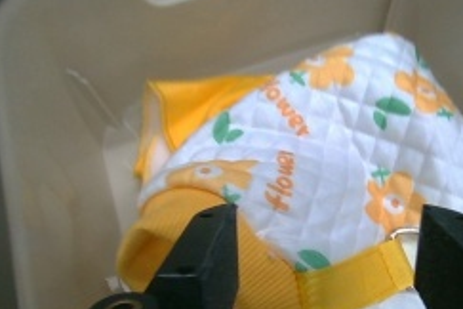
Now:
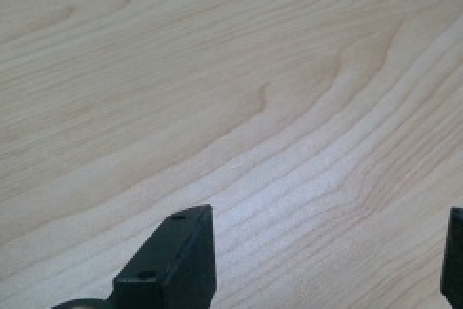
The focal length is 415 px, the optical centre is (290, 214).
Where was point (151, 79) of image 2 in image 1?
out of view
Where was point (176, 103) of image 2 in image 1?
out of view
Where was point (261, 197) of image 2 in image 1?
out of view
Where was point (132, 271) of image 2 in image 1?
on the gripper
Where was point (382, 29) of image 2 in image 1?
out of view
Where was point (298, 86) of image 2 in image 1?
out of view
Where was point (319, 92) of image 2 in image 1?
out of view
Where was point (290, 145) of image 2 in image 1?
out of view
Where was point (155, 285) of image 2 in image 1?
on the gripper
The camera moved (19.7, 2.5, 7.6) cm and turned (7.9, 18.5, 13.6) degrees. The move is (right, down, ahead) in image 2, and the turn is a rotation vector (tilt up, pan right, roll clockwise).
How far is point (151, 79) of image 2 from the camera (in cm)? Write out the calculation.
Same point in image 1: out of view, so can't triangulate
Depth by eye ≈ 19.2 cm
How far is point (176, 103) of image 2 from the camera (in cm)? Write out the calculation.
Same point in image 1: out of view, so can't triangulate
Depth by eye ≈ 18.7 cm
